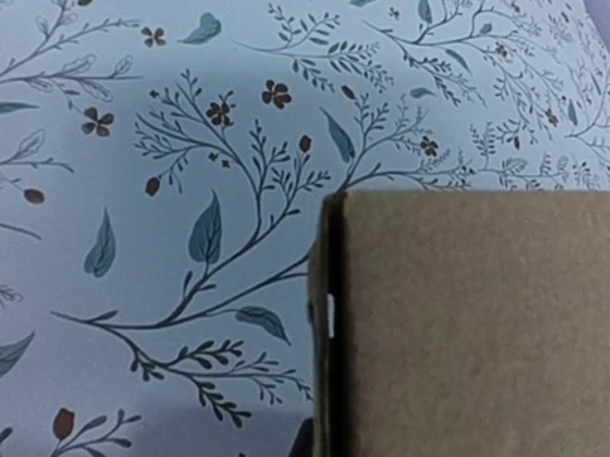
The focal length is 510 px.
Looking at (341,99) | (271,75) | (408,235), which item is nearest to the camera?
(408,235)

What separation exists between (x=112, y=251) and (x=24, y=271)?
3.6 centimetres

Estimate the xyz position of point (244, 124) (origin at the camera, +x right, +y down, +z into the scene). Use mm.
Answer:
(-29, -49, 237)

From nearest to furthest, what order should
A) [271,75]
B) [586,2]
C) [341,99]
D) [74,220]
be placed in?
1. [74,220]
2. [271,75]
3. [341,99]
4. [586,2]

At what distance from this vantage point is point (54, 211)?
0.18 meters

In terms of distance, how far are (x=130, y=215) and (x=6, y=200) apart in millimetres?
51

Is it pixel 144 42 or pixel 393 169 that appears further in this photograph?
pixel 393 169

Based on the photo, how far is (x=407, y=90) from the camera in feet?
1.01

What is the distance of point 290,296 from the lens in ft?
0.74

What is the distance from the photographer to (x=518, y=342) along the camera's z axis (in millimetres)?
53

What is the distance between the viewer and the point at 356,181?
26.2 centimetres

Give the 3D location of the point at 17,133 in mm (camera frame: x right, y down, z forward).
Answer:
(-115, -35, 179)

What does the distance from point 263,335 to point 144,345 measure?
0.169 feet

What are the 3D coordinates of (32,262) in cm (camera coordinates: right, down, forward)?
(-10.1, 1.4, 17.1)

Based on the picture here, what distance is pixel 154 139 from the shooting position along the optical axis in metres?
0.21

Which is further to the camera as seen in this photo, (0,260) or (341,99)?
(341,99)

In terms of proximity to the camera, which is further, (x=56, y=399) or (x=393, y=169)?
(x=393, y=169)

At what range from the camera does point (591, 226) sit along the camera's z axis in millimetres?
59

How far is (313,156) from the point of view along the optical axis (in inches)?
9.95

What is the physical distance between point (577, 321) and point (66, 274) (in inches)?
6.81

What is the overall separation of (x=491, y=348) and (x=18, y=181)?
18.2 centimetres

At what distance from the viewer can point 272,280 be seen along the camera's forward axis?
222 millimetres
